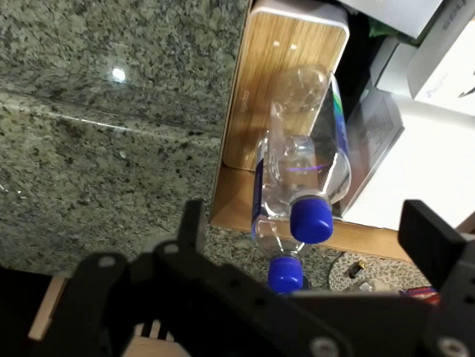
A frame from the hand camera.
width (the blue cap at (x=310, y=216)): 3.1 centimetres.
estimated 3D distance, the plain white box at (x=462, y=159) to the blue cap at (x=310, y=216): 20.7 centimetres.
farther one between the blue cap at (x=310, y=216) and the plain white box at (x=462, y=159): The plain white box.
